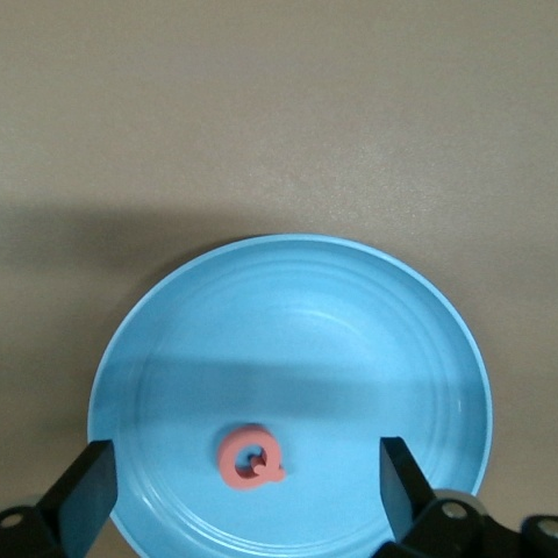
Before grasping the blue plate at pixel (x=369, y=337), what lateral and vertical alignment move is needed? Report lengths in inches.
Go 2.3 in to the right and 0.9 in up.
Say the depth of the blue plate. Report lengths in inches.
Approximately 9.2 in.
